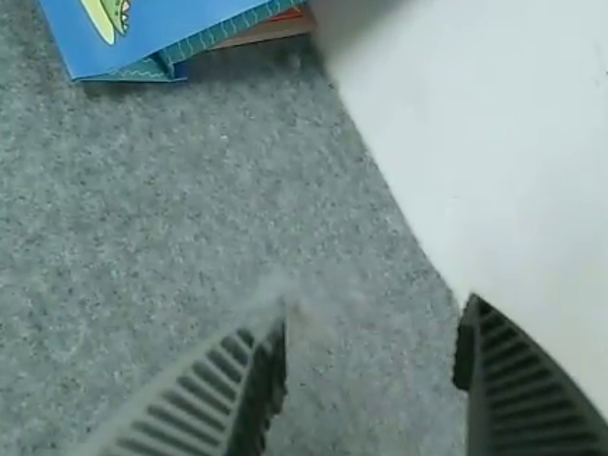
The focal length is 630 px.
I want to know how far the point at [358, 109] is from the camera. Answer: 0.490m.
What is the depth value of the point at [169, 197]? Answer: 0.387m.
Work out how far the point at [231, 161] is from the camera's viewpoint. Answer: 0.420m.
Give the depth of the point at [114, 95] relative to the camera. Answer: 0.390m.
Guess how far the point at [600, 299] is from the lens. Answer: 0.402m.
